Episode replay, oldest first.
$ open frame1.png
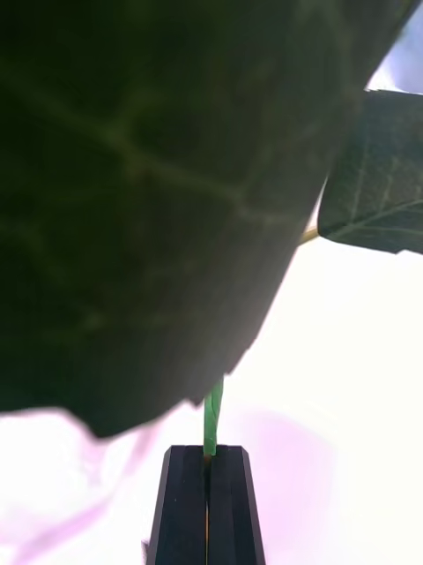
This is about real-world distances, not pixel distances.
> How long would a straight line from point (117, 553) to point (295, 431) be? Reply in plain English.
They're about 17.9 centimetres apart.
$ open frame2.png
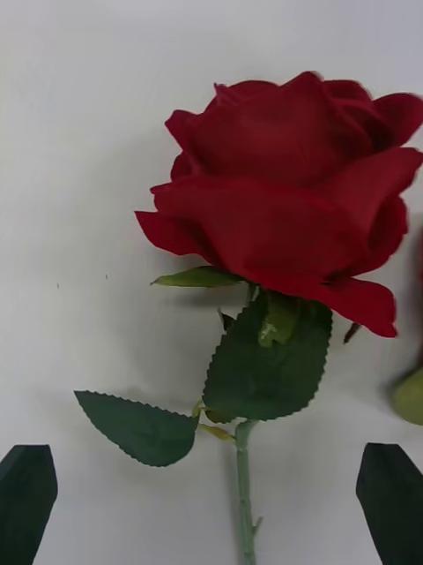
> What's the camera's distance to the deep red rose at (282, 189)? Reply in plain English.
I'd estimate 7.8 centimetres.
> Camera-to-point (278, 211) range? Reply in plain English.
8.2 centimetres or so.
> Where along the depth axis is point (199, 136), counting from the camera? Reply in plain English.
8.9 centimetres from the camera.
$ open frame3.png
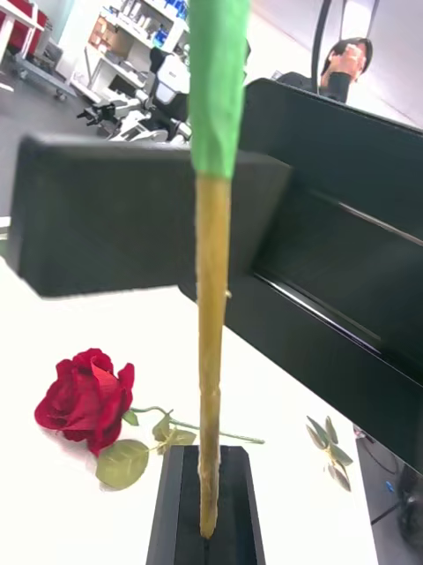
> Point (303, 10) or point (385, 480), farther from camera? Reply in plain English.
Point (303, 10) is further.
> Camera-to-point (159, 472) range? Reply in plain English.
Close to 35.5 centimetres.
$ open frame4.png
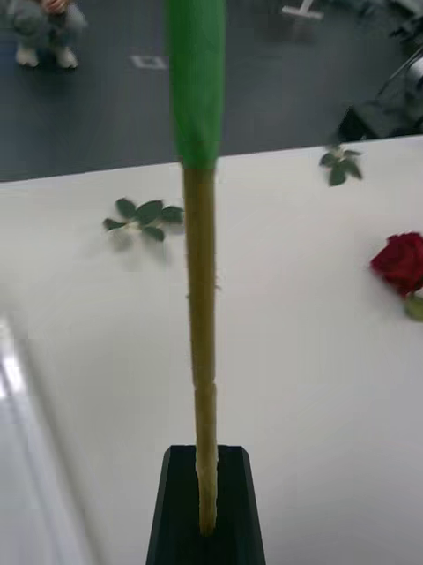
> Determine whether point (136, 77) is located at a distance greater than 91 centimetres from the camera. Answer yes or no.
yes
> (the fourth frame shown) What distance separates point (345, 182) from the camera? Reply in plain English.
Somewhere near 67.2 centimetres.
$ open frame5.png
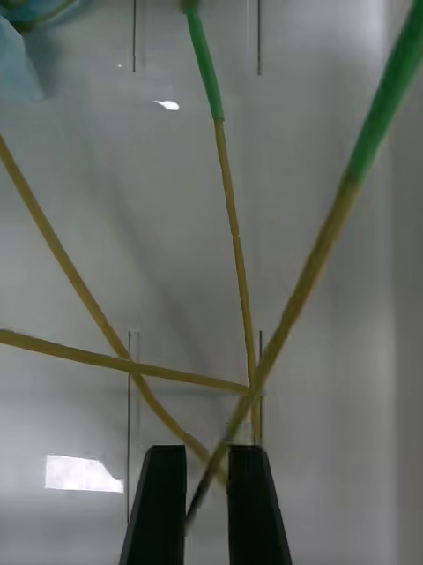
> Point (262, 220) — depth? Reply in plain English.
Maybe 14.0 centimetres.
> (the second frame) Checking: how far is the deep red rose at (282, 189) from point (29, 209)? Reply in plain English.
It comes to 10.4 centimetres.
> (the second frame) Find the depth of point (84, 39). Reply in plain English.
I'd say 12.8 centimetres.
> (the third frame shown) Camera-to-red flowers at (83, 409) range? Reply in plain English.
29.8 centimetres or so.
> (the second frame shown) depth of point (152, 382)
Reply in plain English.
Point (152, 382) sits about 15.8 centimetres away.
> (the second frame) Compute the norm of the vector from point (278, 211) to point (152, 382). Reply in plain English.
Roughly 10.7 centimetres.
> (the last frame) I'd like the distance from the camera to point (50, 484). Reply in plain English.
Its depth is about 13.2 centimetres.
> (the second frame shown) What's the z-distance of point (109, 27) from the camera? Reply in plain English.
Roughly 12.8 centimetres.
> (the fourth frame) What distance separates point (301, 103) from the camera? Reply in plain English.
About 262.0 centimetres from the camera.
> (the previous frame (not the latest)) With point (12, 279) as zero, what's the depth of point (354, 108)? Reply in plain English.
Looks like 196.8 centimetres.
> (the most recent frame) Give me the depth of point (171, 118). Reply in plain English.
Depth: 14.1 centimetres.
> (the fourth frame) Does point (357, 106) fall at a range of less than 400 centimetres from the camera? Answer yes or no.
yes
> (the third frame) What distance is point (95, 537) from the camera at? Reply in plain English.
It's 27.6 centimetres away.
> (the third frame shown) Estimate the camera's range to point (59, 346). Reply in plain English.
Point (59, 346) sits about 41.1 centimetres away.
